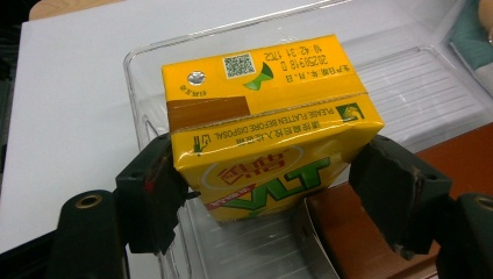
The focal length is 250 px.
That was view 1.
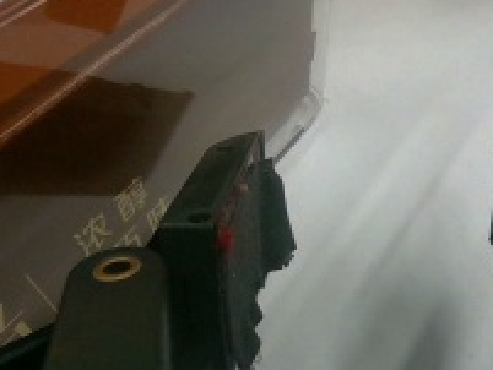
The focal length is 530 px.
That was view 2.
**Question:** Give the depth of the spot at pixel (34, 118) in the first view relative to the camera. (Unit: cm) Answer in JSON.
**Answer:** {"value_cm": 21.4}

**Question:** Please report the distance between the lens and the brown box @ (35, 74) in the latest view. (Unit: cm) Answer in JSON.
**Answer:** {"value_cm": 7.4}

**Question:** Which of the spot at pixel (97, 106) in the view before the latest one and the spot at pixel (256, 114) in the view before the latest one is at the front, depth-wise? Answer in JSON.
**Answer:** {"value": "spot at pixel (256, 114) in the view before the latest one"}

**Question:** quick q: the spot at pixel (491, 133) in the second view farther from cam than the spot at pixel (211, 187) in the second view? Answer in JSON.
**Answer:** {"value": true}

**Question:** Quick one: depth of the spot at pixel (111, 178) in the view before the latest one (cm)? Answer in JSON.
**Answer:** {"value_cm": 18.6}

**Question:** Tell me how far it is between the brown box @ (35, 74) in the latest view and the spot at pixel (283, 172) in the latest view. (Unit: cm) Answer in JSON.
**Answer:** {"value_cm": 7.7}

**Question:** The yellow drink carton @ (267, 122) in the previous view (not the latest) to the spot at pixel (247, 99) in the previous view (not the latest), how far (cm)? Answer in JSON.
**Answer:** {"value_cm": 0.9}

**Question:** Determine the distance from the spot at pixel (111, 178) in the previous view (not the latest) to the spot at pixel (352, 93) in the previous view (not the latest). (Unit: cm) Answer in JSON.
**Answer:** {"value_cm": 17.8}

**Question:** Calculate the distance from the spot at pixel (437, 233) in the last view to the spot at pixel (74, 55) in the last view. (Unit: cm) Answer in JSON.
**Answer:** {"value_cm": 9.1}

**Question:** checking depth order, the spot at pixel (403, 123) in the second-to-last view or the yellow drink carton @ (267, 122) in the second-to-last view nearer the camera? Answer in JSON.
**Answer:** {"value": "yellow drink carton @ (267, 122) in the second-to-last view"}

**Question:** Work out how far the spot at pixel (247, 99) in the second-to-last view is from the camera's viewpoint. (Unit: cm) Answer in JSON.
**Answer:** {"value_cm": 7.1}

